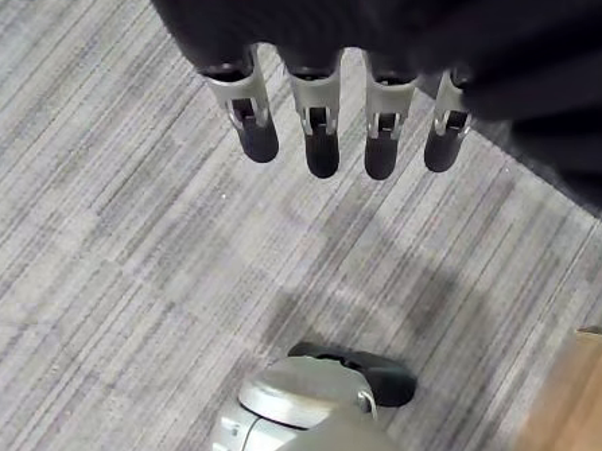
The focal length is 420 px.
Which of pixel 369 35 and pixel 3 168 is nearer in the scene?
pixel 369 35

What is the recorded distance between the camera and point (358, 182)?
62.2cm

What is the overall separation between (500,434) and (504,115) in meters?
0.65

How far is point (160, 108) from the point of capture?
0.63 metres

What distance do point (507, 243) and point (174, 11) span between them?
623mm

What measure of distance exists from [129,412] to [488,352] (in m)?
0.50

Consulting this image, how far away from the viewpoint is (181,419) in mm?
562

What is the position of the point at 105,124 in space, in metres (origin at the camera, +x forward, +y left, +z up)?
(0.625, 0.263, 0.135)

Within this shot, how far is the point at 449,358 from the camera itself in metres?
0.58

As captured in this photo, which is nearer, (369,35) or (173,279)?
(369,35)

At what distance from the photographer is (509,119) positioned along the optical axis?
0.07m

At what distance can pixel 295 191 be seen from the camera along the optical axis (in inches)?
24.36

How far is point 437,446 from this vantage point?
0.56 meters

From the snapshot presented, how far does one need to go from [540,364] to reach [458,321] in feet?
0.46

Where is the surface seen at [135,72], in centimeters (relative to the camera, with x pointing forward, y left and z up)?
(63.8, 22.7, 21.1)

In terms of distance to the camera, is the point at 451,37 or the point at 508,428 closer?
the point at 451,37

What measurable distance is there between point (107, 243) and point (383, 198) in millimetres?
385

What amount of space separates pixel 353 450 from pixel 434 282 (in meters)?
0.45

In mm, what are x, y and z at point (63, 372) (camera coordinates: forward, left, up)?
(566, 303, -191)

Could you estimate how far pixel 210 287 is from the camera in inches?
23.36

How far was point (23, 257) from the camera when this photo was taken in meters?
0.59
